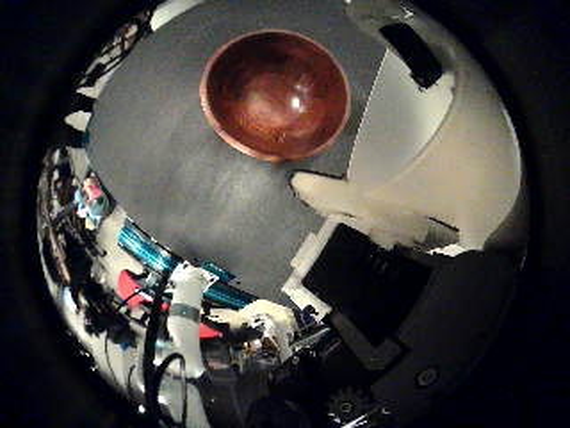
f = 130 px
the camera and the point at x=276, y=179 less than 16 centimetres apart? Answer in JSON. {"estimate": false}
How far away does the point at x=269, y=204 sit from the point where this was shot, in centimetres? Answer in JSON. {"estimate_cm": 27.2}
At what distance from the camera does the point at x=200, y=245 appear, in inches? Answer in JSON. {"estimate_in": 10.4}
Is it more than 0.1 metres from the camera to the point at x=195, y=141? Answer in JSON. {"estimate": true}
